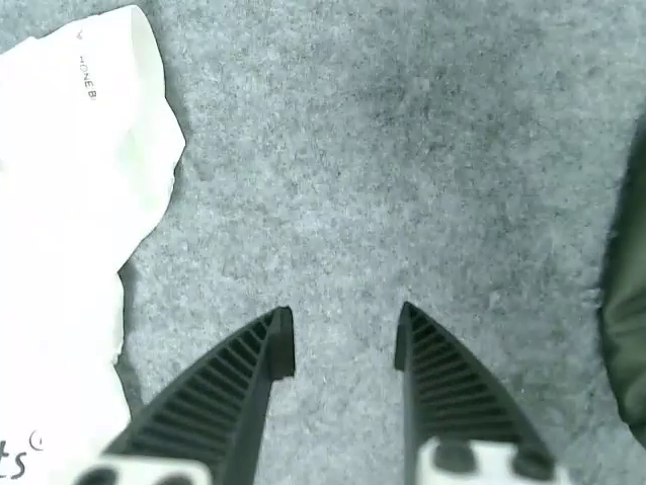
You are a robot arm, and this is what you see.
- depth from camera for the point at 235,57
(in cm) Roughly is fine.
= 22
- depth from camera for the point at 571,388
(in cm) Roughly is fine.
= 23
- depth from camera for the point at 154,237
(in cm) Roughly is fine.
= 23
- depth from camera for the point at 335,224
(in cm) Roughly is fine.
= 23
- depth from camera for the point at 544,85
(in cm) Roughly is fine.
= 22
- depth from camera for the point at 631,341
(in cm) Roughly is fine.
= 22
